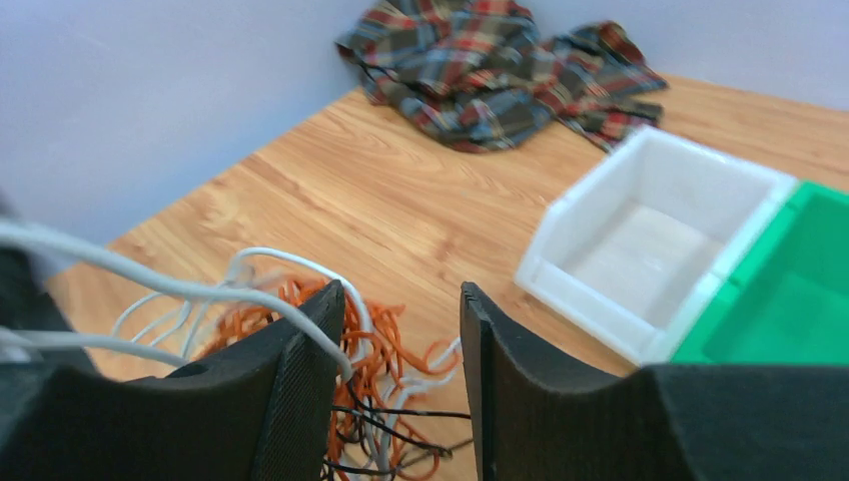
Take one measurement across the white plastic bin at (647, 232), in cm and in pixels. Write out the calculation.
True span ~ 12.2 cm
Edge pixels: (583, 177), (722, 281)
Apparent span = sqrt((722 - 583)**2 + (281 - 177)**2) = 174 px
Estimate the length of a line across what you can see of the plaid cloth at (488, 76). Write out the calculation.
True span ~ 40.5 cm
Edge pixels: (362, 76), (659, 76)
Apparent span = 659 - 362 = 297 px
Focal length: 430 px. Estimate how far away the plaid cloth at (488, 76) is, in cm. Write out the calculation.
Depth = focal length * true span / apparent span = 430 * 40.5 / 297 = 58.6 cm
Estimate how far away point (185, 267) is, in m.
0.445
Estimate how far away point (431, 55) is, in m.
0.581
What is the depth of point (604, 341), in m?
0.302
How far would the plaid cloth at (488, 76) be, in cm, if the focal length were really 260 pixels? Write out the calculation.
Depth = focal length * true span / apparent span = 260 * 40.5 / 297 = 35.5 cm
